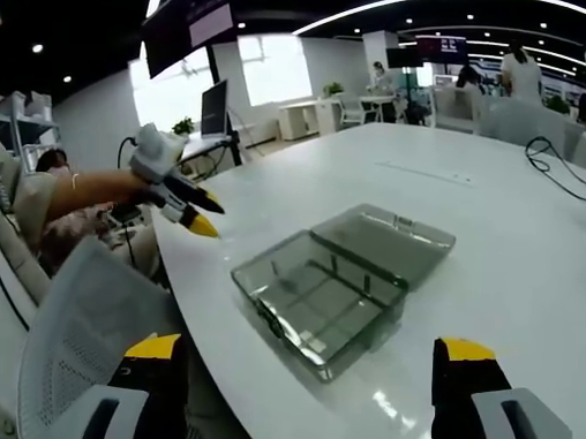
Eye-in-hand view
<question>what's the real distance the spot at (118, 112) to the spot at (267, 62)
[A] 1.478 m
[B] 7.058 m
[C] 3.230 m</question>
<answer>C</answer>
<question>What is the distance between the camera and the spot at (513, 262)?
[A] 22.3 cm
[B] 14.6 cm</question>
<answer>A</answer>
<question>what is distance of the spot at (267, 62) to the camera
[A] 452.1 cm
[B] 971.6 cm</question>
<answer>A</answer>
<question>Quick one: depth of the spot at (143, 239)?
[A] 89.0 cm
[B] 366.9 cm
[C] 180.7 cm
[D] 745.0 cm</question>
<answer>A</answer>
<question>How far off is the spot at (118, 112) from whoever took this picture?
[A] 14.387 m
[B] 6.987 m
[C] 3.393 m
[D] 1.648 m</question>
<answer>C</answer>
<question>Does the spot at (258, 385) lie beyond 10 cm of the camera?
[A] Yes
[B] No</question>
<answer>A</answer>
